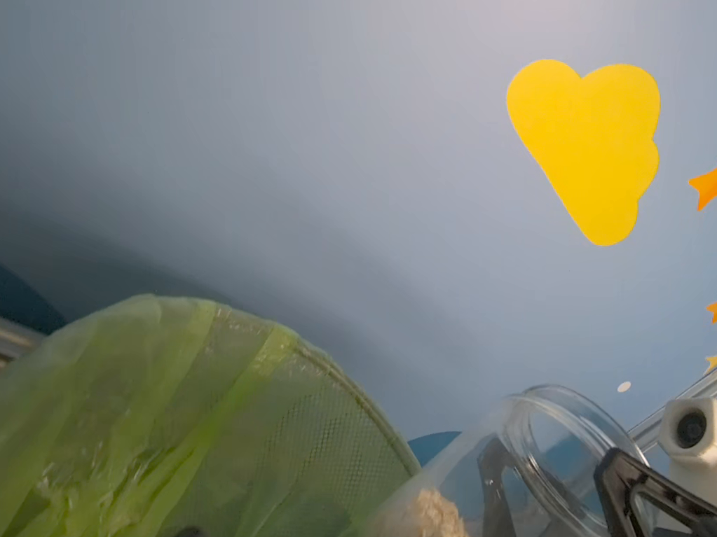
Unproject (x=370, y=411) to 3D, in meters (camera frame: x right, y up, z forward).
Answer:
(0.011, -0.090, 0.322)

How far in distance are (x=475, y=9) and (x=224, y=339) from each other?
0.28 meters

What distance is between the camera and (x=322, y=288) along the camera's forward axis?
47.7 centimetres

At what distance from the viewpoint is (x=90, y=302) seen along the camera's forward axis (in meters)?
0.45

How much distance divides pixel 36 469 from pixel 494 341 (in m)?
0.45

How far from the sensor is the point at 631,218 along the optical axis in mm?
479

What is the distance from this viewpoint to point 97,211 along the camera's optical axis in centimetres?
39.7

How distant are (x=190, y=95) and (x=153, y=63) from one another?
0.089ft

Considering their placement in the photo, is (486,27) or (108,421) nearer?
(108,421)

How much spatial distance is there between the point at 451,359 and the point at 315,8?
390 millimetres

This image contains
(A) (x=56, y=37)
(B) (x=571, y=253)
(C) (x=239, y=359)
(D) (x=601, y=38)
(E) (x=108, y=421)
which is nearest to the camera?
(E) (x=108, y=421)

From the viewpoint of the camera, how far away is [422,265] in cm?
47.7

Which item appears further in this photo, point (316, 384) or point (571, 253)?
point (571, 253)

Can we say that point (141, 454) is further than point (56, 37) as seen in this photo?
No

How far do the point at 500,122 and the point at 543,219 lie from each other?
0.395 ft

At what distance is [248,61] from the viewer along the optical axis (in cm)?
34.7

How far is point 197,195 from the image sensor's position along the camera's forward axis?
401 mm

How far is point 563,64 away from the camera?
372 mm

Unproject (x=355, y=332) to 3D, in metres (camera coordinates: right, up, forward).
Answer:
(0.002, -0.066, 0.520)

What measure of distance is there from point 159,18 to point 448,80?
0.658ft

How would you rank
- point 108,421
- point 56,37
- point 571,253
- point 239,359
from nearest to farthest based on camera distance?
1. point 108,421
2. point 239,359
3. point 56,37
4. point 571,253

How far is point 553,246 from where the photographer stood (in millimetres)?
486

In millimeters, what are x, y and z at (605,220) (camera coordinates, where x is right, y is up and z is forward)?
(273, 49, 476)
